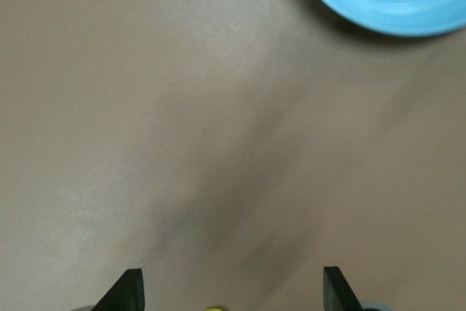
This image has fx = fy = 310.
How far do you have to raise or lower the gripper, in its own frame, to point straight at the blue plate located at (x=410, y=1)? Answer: Shift 0.163 meters up.
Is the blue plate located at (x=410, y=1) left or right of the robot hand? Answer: The blue plate located at (x=410, y=1)? right.
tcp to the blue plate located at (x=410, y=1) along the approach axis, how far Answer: Approximately 0.062 meters.
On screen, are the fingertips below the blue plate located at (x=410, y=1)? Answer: Yes.
